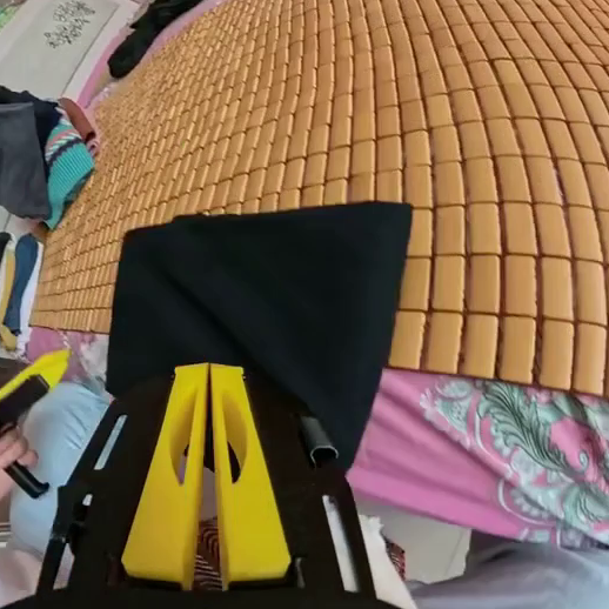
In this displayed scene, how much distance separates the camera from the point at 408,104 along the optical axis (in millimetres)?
259

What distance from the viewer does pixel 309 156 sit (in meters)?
0.301

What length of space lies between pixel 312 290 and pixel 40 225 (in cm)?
87.3

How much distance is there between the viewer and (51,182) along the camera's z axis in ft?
1.948

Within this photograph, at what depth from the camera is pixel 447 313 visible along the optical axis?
19.9 cm

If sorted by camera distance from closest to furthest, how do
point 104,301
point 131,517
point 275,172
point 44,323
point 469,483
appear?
point 131,517 < point 469,483 < point 275,172 < point 104,301 < point 44,323

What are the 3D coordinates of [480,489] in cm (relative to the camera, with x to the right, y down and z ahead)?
(11.2, 10.0, 16.7)

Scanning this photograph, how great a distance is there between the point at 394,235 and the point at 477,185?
0.071 m

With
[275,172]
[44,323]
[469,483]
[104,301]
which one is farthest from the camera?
[44,323]

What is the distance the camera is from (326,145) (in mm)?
295

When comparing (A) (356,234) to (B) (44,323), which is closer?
(A) (356,234)

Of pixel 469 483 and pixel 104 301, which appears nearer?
pixel 469 483

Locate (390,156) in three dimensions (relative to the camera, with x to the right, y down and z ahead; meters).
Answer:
(0.072, -0.116, 0.254)

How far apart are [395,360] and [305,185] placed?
0.558 feet

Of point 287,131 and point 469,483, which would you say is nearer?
point 469,483

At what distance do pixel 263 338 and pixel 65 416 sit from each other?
14.19 inches

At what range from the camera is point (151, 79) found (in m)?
0.613

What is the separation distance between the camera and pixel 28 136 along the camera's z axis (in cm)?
49.9

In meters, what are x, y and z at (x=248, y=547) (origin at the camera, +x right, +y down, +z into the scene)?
(-0.008, 0.047, 0.053)

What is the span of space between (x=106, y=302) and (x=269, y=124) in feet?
1.054

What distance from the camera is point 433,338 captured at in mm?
199

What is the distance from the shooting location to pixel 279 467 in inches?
2.89

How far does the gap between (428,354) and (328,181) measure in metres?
0.163
